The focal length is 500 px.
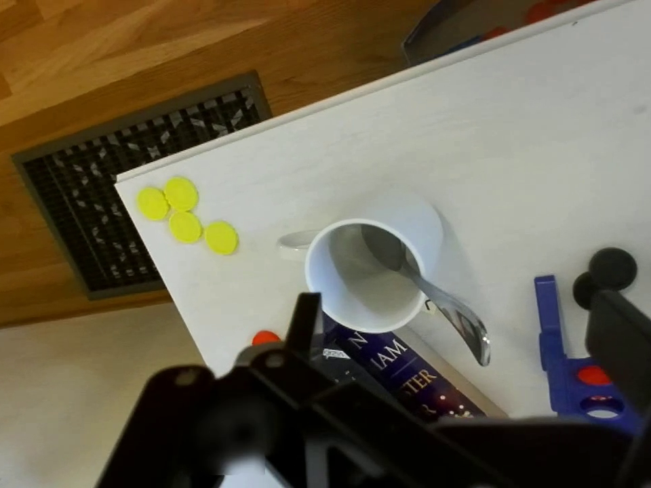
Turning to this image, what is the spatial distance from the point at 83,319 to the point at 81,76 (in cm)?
69.6

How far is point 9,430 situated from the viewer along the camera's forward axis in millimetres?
1000

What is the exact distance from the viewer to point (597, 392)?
0.309 m

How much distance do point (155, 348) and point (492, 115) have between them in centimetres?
98.4

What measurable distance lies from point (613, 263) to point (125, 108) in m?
1.239

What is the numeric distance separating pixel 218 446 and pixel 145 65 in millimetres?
1277

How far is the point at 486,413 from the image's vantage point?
41.9 cm

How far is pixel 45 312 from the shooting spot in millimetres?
1759

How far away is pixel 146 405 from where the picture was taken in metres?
0.101

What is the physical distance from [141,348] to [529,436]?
1.181 metres

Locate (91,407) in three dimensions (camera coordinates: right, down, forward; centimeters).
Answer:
(-43.6, 30.7, 97.2)

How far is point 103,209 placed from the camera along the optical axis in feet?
4.825

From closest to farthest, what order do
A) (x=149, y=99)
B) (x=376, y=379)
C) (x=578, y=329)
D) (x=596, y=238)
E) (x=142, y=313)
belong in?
(x=596, y=238), (x=578, y=329), (x=376, y=379), (x=149, y=99), (x=142, y=313)

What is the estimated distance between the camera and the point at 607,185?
333 mm

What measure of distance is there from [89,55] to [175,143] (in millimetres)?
294

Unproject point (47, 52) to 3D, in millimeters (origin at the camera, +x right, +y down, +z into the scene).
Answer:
(-700, -486, 1328)

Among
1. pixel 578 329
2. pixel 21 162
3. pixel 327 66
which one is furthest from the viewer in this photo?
pixel 21 162

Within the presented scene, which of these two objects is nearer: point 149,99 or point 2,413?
point 2,413

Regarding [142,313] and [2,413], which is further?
[142,313]

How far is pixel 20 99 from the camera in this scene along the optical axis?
1.431m

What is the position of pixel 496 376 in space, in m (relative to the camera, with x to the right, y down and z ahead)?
(0.150, 0.117, 0.426)

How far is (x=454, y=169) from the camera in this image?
14.55 inches

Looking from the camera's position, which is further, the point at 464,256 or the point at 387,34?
the point at 387,34
